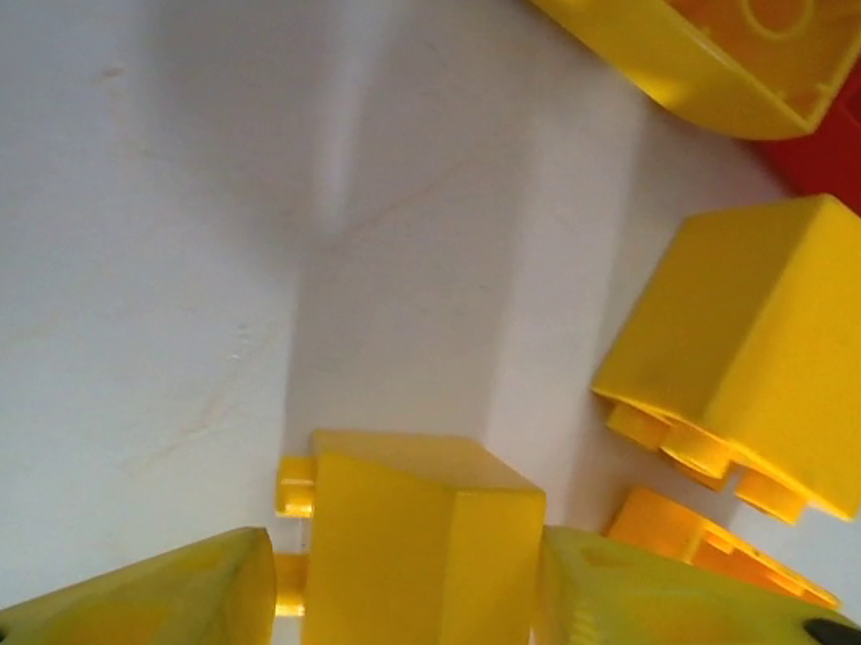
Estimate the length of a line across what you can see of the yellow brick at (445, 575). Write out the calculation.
True size ≈ 3.1 cm
Edge pixels: (307, 567), (537, 581)
Size in pixels = √((537 − 307)² + (581 − 567)²) = 230 px
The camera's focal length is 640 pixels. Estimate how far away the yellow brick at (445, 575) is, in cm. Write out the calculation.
Distance from the camera = focal length × true size ÷ size in pixels = 640 × 3.1 ÷ 230 = 8.6 cm
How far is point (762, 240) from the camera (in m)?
0.099
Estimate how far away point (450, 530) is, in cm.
7.7
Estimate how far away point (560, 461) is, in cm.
11.8
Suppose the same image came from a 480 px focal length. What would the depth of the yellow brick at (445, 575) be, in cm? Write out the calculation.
Distance from the camera = focal length × true size ÷ size in pixels = 480 × 3.1 ÷ 230 = 6.5 cm
